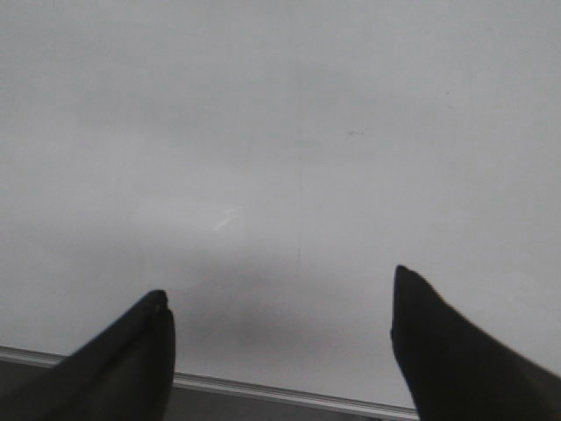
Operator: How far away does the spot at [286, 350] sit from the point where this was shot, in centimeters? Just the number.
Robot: 36.1
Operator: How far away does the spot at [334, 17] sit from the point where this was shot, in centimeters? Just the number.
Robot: 22.5
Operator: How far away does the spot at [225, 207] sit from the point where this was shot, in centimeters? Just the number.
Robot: 29.3
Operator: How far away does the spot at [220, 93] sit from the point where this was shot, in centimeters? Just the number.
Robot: 25.1
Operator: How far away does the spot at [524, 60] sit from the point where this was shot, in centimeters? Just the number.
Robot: 22.8
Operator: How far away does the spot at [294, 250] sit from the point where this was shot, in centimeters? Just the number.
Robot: 30.7
